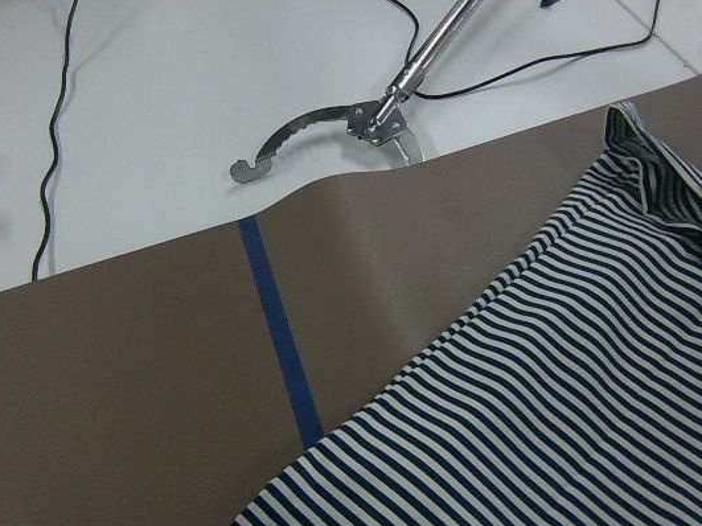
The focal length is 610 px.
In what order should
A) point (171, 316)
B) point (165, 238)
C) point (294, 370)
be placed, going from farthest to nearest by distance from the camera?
point (165, 238), point (171, 316), point (294, 370)

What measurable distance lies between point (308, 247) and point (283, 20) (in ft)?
1.291

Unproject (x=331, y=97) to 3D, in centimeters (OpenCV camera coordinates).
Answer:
(-1.8, -15.1, 55.9)

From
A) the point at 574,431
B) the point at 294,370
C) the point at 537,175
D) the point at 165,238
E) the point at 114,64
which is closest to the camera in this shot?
the point at 574,431

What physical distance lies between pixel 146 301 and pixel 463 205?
0.576ft

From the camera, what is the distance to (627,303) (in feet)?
0.947

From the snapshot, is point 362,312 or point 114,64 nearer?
point 362,312

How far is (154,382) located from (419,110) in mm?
348

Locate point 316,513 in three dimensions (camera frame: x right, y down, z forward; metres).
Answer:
(-0.013, 0.098, 0.241)

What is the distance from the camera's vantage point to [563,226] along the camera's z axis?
1.044 feet

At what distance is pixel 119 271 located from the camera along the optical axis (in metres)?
0.330

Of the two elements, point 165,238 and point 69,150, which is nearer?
point 165,238

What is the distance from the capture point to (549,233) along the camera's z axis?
0.315 metres

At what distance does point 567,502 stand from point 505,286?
0.103 metres

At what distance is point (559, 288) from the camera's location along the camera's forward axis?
0.293 meters

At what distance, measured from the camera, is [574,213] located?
0.322 metres

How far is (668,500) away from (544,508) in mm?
49

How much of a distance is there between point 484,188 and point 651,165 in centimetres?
8.8

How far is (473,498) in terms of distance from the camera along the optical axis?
0.242m

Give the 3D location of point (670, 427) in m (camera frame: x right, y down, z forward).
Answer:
(0.136, 0.070, 0.257)

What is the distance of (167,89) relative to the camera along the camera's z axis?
0.585 meters

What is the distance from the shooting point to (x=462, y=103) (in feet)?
1.773

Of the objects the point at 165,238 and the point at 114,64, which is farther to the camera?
the point at 114,64
